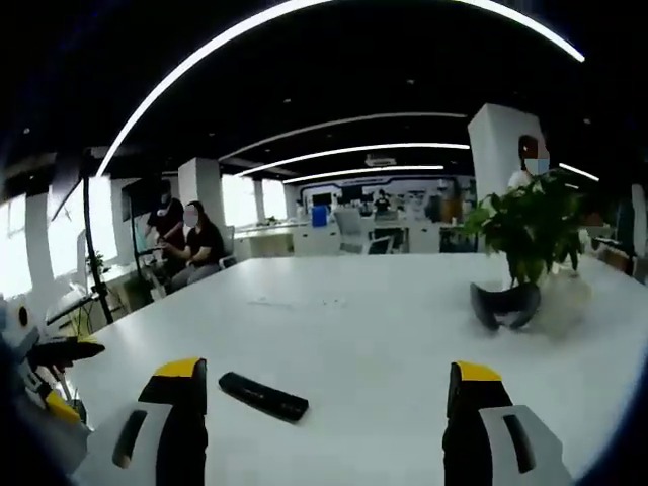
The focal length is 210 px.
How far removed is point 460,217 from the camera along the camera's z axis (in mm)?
2413

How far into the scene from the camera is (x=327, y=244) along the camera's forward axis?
8.643 ft

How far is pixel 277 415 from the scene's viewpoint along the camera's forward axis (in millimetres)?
220

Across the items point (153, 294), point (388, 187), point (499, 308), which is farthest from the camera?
point (388, 187)

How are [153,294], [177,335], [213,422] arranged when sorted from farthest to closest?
1. [153,294]
2. [177,335]
3. [213,422]

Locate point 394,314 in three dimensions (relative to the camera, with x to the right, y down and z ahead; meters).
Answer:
(0.159, 0.126, 0.464)

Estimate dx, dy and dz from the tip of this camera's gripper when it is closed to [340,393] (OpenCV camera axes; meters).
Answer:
(0.010, 0.132, 0.129)

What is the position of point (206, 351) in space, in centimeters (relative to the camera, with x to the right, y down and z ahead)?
(-24.4, 18.9, 36.0)

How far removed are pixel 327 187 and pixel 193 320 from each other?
505.2 cm

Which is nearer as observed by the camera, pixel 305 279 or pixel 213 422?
pixel 213 422

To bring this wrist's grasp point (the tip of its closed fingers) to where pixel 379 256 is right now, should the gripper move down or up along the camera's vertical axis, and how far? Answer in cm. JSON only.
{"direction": "up", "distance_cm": 7.0}

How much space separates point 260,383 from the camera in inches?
11.12

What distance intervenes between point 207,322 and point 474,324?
638 millimetres

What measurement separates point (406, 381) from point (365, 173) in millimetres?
5413

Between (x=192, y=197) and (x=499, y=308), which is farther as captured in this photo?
(x=192, y=197)

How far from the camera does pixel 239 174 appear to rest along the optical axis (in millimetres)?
4477

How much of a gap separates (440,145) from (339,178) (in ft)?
8.642

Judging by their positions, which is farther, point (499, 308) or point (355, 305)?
point (355, 305)

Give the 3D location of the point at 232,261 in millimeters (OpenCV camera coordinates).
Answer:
(-951, 22, 2050)

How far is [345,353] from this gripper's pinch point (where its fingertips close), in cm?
24.7

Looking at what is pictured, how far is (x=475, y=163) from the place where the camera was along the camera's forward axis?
253.6cm

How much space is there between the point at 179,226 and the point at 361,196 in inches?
160.15

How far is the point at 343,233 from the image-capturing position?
232.0 cm

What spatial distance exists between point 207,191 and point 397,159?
14.477ft

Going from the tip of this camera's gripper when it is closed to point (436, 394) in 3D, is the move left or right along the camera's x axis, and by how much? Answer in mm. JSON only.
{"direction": "right", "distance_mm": 141}

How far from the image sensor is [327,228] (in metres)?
2.955

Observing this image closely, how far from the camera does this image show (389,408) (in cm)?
21.7
